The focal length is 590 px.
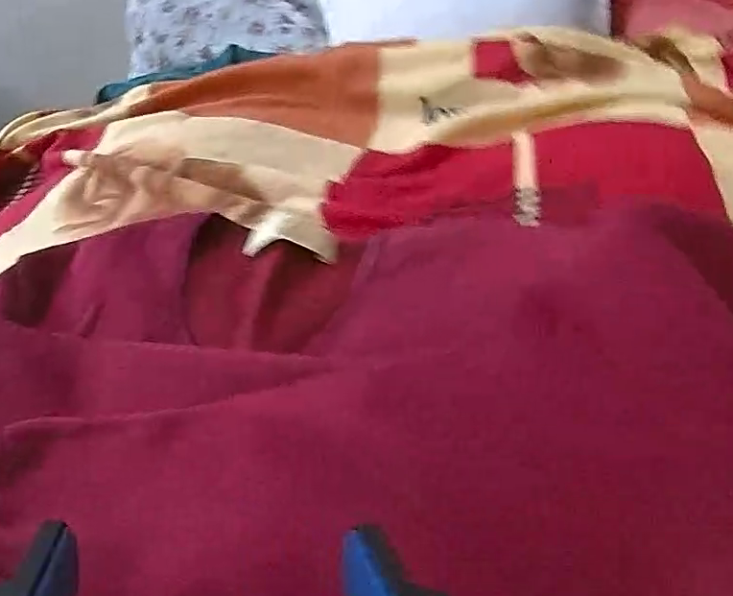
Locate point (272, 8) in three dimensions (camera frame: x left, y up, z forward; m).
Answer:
(0.118, 0.456, 0.840)

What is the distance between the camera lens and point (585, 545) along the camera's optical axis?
0.518ft

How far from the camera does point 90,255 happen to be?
301 mm

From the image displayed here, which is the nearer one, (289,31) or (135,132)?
(135,132)

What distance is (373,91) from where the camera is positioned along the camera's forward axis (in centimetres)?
48.3

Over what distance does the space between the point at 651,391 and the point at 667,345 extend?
0.062 ft

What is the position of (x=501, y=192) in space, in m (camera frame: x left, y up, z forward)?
(-0.086, 0.066, 0.360)

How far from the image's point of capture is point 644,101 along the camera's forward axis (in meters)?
0.386

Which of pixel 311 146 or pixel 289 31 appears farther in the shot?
pixel 289 31

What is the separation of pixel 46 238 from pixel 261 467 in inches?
10.45

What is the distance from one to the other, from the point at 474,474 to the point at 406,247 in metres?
0.119

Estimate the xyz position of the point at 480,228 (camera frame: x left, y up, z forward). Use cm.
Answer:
(-5.2, 3.2, 26.4)

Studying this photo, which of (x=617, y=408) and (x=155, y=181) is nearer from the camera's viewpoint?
(x=617, y=408)

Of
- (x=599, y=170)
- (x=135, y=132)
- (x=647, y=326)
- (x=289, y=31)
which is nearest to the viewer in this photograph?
(x=647, y=326)

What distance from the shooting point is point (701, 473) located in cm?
16.6

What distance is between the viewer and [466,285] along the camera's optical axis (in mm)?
239

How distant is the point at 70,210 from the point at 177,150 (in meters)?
0.095

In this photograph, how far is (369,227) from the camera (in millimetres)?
339

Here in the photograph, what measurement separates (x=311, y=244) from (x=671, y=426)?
182mm

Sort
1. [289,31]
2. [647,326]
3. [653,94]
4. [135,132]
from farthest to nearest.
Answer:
[289,31] > [135,132] > [653,94] > [647,326]

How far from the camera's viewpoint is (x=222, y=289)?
0.919ft

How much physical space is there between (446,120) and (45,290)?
1.007 ft

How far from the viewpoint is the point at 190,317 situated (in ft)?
0.900
